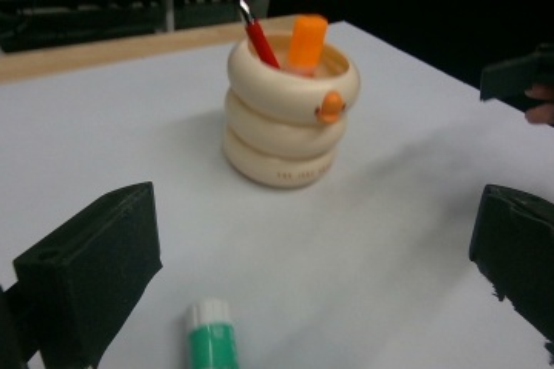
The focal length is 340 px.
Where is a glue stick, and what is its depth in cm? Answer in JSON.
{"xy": [213, 339], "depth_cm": 16.7}
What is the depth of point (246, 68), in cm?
23.0
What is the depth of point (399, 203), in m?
0.302
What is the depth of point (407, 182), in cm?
32.6
